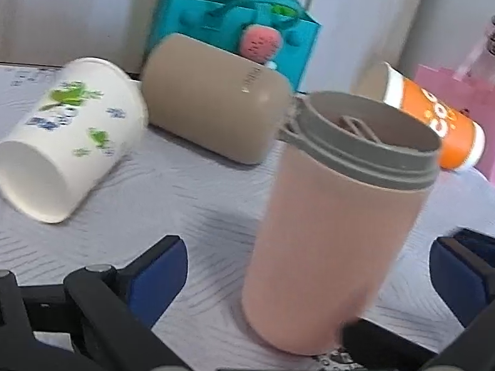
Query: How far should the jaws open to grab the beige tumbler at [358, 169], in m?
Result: About 0.056 m, judging by the image.
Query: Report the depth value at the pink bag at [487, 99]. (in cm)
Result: About 93.3 cm from the camera.
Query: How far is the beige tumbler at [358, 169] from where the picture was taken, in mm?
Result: About 157 mm.
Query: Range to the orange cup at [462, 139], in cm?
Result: 46.2 cm or so.
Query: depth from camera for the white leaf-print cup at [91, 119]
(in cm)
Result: The depth is 22.5 cm.
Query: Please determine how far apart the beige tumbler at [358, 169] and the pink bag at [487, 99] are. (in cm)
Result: I'd say 86.1 cm.
